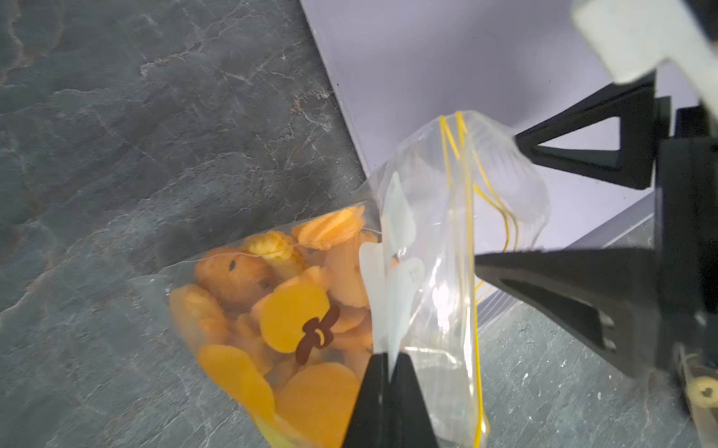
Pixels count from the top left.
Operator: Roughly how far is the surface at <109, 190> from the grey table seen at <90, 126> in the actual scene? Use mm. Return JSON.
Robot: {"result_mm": 32}
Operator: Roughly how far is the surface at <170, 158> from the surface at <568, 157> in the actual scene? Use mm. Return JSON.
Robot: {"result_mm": 237}
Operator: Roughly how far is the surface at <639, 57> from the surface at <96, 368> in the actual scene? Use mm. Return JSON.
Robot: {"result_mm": 266}
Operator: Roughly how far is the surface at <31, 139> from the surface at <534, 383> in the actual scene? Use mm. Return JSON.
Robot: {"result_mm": 358}
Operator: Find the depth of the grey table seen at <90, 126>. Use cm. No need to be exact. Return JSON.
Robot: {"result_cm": 17}
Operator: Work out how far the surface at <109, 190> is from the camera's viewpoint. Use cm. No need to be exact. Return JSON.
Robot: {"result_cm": 17}
